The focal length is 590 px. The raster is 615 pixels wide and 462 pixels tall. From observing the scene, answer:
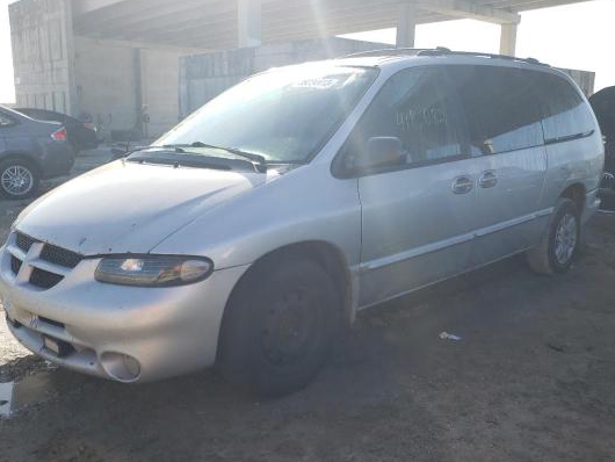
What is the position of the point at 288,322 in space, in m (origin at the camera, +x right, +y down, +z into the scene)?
(-0.10, 0.48, 3.09)

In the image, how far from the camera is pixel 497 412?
3.07 m

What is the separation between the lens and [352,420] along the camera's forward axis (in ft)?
9.73

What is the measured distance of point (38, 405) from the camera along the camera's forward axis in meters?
3.13

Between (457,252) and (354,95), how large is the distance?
134 centimetres

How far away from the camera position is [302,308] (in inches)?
124

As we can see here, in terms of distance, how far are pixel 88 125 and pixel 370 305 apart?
1633cm

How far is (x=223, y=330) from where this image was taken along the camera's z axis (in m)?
2.82

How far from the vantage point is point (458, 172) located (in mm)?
3948

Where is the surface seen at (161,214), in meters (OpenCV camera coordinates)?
(-0.70, -0.08, 2.81)

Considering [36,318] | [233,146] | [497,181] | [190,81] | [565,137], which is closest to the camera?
[36,318]

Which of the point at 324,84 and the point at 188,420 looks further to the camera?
the point at 324,84

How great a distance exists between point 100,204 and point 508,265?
4.25 metres

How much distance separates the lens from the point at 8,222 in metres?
7.76

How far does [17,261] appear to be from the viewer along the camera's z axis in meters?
3.17

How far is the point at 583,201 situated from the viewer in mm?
5635

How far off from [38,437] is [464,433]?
2.07 metres

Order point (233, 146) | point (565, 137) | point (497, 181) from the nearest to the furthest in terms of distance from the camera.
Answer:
point (233, 146) < point (497, 181) < point (565, 137)

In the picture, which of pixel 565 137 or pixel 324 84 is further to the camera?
pixel 565 137

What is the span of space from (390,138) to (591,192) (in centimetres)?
339

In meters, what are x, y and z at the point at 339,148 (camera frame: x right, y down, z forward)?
(0.18, -0.46, 3.29)

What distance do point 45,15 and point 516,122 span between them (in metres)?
28.0

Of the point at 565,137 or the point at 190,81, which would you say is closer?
the point at 565,137
